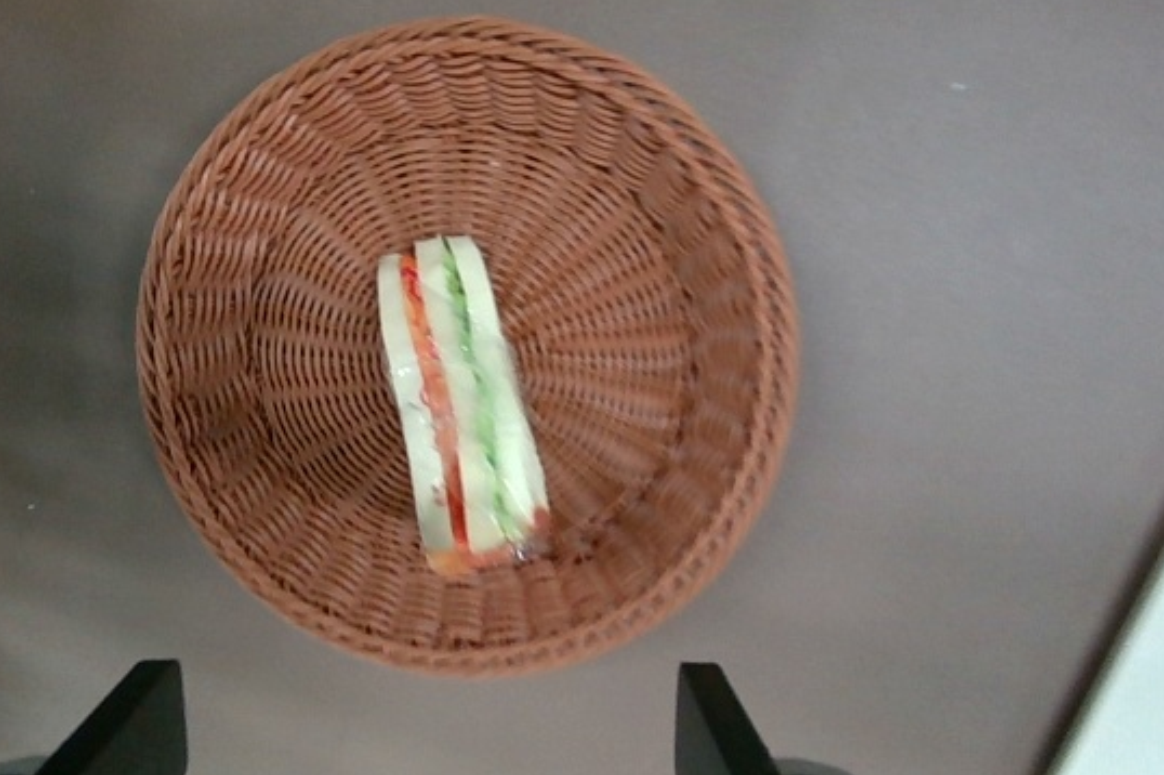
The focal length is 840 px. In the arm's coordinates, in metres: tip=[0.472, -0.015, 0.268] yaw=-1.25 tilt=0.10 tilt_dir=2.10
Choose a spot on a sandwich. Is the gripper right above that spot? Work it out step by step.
Sandwich: at (461, 405)
Where the gripper would land: (508, 461)
Error right in the picture ≈ -0.019 m
Error up in the picture ≈ 0.019 m
Picture right, in the arm's axes = (cos(yaw), sin(yaw)) = (cos(-1.25), sin(-1.25)) = (0.315, -0.949)
Picture up, in the arm's axes = (-sin(yaw), cos(yaw)) = (0.949, 0.315)
Move = error right × picture right + error up × picture up = -0.019 × (0.315, -0.949) + 0.019 × (0.949, 0.315) = (0.012, 0.024) m
Target = tip + move = (0.472, -0.015) + (0.012, 0.024) = (0.484, 0.009) m
Length of the move = √(0.012² + 0.024²) = 0.027 m
Lined up (within 0.02 m)? 0.027 ≥ 0.02, so no
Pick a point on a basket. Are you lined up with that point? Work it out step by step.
Basket: at (667, 200)
Where the gripper would land: (508, 461)
Error right in the picture ≈ 0.066 m
Error up in the picture ≈ 0.100 m
Picture right, in the arm's axes = (cos(yaw), sin(yaw)) = (cos(-1.25), sin(-1.25)) = (0.315, -0.949)
Picture up, in the arm's axes = (-sin(yaw), cos(yaw)) = (0.949, 0.315)
Move = error right × picture right + error up × picture up = 0.066 × (0.315, -0.949) + 0.100 × (0.949, 0.315) = (0.116, -0.031) m
Target = tip + move = (0.472, -0.015) + (0.116, -0.031) = (0.588, -0.046) m
Length of the move = √(0.116² + (-0.031)²) = 0.120 m
Lined up (within 0.02 m)? 0.120 ≥ 0.02, so no
